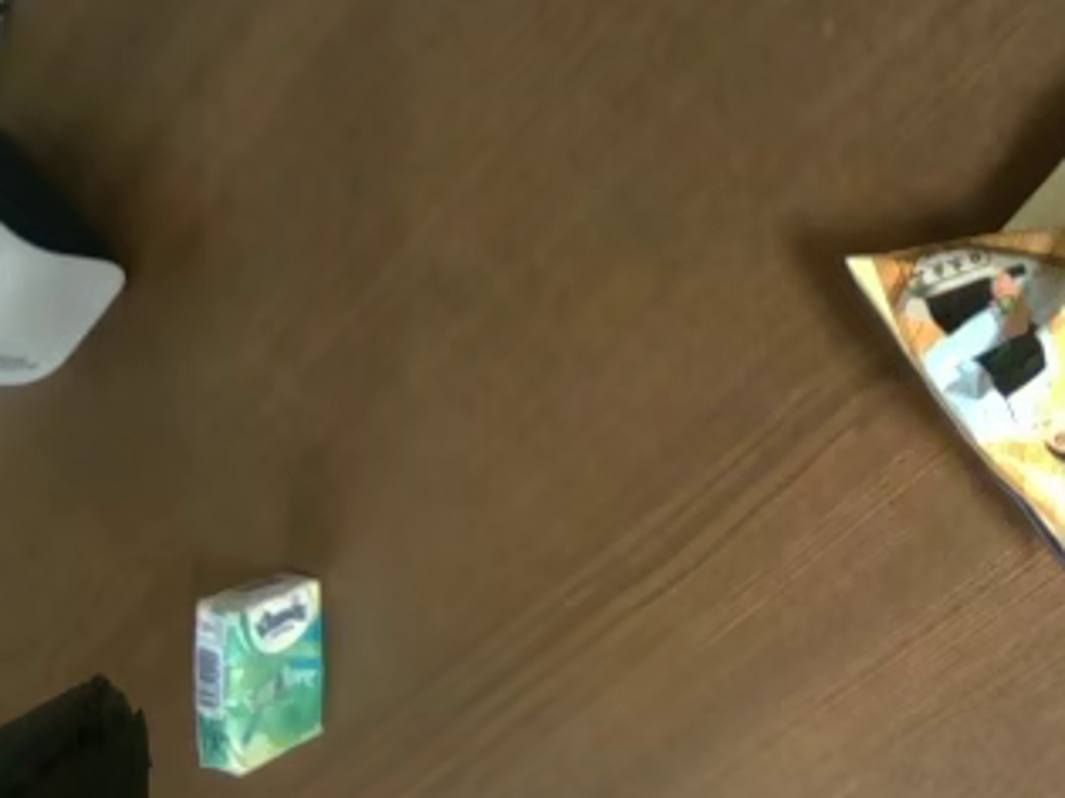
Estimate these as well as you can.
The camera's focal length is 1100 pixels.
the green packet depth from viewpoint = 47.2cm
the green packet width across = 5.7cm
